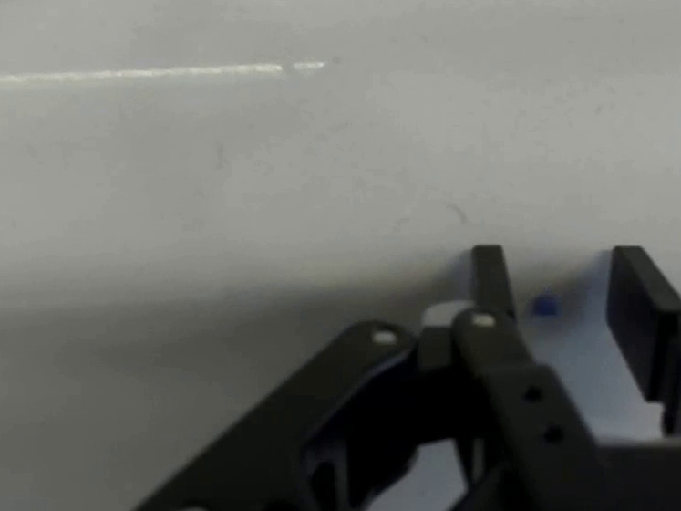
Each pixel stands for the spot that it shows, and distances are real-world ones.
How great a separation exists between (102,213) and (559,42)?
0.407ft

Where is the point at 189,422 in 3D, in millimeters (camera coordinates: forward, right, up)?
(210, -44, -49)

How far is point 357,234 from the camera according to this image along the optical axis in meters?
0.179

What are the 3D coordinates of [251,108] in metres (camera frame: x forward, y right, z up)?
(0.168, -0.022, 0.036)

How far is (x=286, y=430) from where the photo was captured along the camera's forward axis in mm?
99

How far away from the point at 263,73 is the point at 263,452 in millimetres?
100

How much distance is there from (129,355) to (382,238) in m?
0.081

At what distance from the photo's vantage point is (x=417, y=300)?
18.5 centimetres

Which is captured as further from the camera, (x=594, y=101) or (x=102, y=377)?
(x=102, y=377)

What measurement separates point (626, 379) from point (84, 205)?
0.516 feet

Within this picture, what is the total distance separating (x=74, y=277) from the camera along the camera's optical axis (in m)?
0.194

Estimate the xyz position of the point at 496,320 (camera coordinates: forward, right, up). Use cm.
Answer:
(12.4, 2.9, -1.2)

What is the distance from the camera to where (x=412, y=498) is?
211 millimetres

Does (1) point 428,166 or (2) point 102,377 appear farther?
(2) point 102,377

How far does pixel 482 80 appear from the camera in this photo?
0.158 m

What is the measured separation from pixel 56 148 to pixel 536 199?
12.2 cm

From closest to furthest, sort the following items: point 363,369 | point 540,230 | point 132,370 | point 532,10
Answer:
point 363,369 < point 532,10 < point 540,230 < point 132,370

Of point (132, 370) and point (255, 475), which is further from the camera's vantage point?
point (132, 370)

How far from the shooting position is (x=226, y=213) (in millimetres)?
181

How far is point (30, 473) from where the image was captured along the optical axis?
224 mm

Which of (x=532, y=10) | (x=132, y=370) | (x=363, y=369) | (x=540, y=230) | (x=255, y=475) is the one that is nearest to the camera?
(x=255, y=475)

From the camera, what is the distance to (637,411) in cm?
19.2

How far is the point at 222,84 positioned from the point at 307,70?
2.1 centimetres
